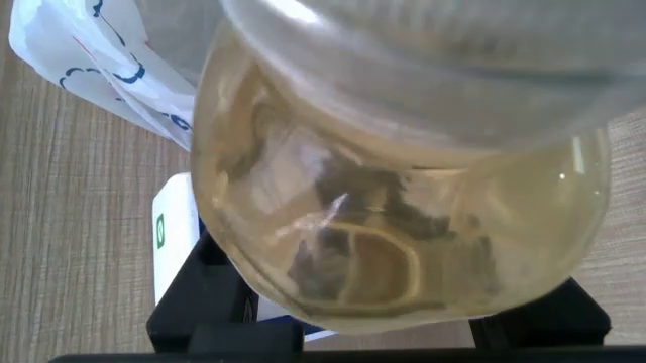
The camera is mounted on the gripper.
**Please compare the surface at column 133, row 237 and the surface at column 20, row 309 and say which is nearer to the camera.**
surface at column 20, row 309

**What's the camera's distance to the surface at column 74, row 211 (inches)?**
6.8

**How far does the surface at column 99, row 304 lie from the point of view of this shot (inches)?**
6.6

**What's the as-the-crow-flies distance from the surface at column 40, row 314 to the surface at column 121, row 293 (inches)?**
1.3

